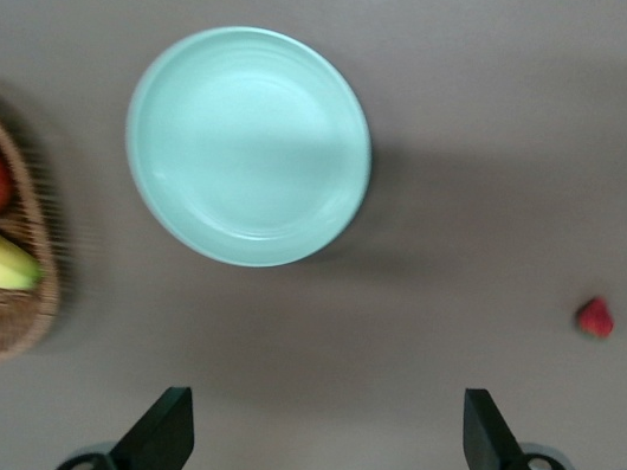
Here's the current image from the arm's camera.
Q1. Holding the wicker basket seen at <30, 308> in place, would the gripper need a rightward shift to come in line with it?
A1. No.

Q2. Vertical direction only, in the image: which way is the wicker basket seen at <30, 308> from the pale green plate seen at <250, 147>, up or down?
A2. down

Q3. Toward which side of the frame must the wicker basket seen at <30, 308> be moved to get to the pale green plate seen at <250, 147>? Say left or right.
A3. right

Q4. Can you tell me whether moving the gripper 12 centimetres forward would leave its fingertips short of the wicker basket seen at <30, 308>?
A4. Yes.

